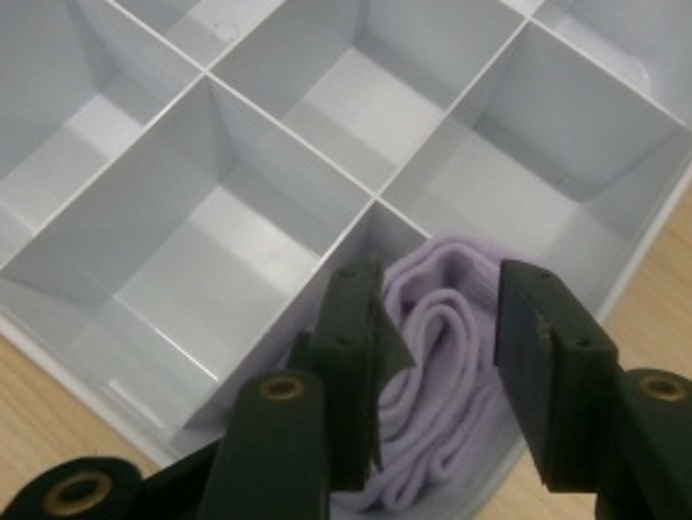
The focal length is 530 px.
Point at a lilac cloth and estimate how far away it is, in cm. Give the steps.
Position in the image: (443, 397)
Edges: (407, 507), (469, 242)
Apparent size = √((469 - 407)² + (507 - 242)²) = 272 px
Actual size ≈ 6.3 cm
Depth = focal length × actual size / apparent size = 530 × 6.3 / 272 = 12.3 cm
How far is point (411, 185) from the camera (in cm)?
17.6
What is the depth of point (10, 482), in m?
0.17
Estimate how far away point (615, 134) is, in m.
0.18
